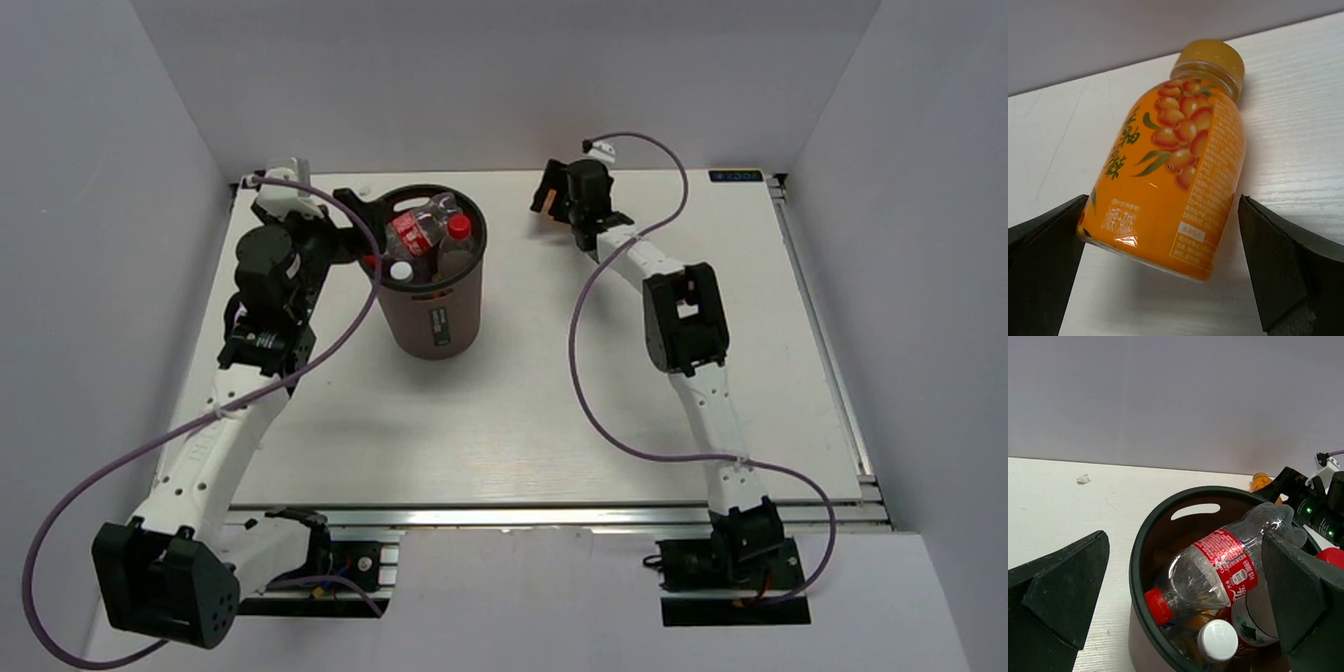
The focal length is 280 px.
Does the white cap at pixel (x=1217, y=639) appear on the left or right relative to the tool tip?

Pretty sure it's right.

